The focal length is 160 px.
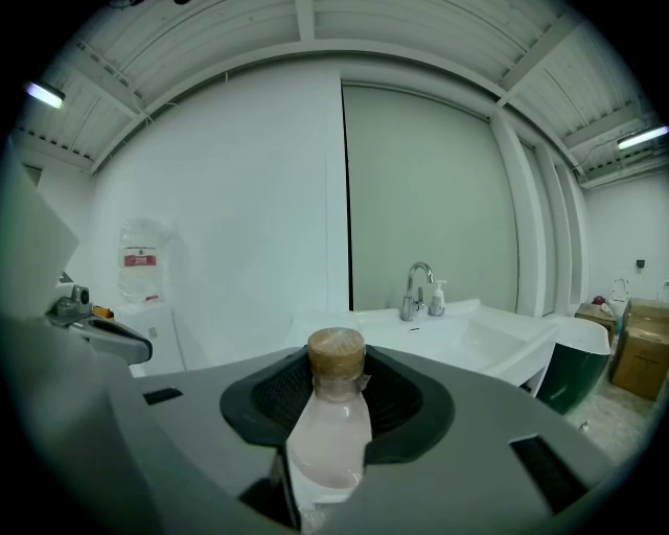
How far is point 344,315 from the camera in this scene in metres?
0.690

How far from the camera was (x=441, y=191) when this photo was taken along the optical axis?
872 millimetres

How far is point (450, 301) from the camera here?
2.867 ft

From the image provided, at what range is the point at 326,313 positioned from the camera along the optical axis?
0.691 metres

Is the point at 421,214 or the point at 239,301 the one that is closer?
the point at 239,301

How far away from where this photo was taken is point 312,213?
27.24 inches

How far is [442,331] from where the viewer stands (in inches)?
23.52

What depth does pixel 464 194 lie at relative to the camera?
0.882 meters

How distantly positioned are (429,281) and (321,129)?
90.7 cm

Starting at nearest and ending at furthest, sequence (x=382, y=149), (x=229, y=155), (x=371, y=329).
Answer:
(x=371, y=329) < (x=229, y=155) < (x=382, y=149)

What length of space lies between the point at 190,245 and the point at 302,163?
749 mm

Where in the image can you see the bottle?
[326, 428]

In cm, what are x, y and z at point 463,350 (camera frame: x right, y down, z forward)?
(56.7, 37.4, 53.9)

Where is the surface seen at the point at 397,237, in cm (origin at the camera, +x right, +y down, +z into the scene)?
(35.2, -16.5, 85.7)

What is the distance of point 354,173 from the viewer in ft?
2.778

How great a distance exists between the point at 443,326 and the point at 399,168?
924 millimetres

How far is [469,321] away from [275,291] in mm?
929
